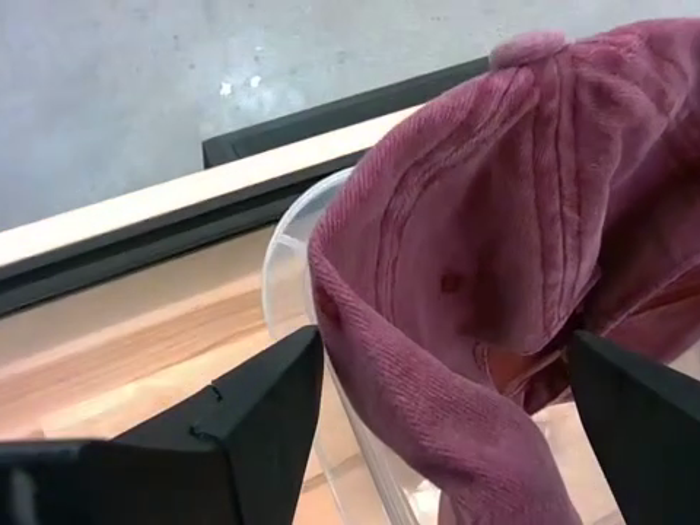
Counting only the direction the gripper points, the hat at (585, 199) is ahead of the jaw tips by 2.9 centimetres.
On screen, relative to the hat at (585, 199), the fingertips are lower.
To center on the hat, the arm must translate right.
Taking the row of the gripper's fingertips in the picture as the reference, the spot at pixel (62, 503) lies below it.
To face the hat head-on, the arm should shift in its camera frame up.
